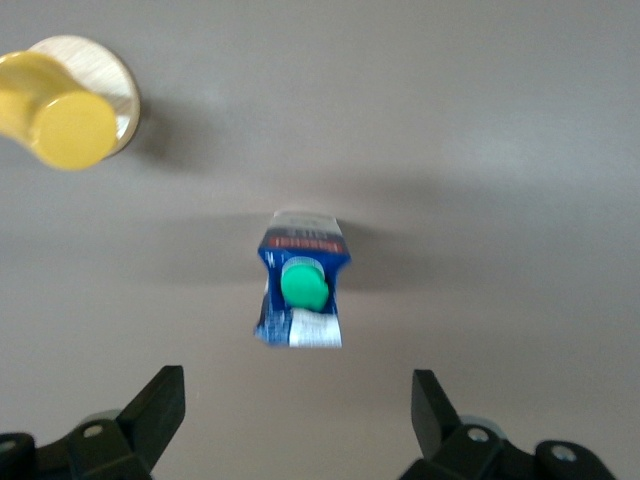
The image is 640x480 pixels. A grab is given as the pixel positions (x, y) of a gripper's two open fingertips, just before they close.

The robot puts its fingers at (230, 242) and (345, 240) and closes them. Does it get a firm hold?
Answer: No

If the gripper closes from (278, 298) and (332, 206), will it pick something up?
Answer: No

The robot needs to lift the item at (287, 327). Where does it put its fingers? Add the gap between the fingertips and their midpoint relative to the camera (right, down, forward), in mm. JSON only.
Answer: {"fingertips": [[251, 284], [348, 287]], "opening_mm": 77, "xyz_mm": [-18, 34, 310]}

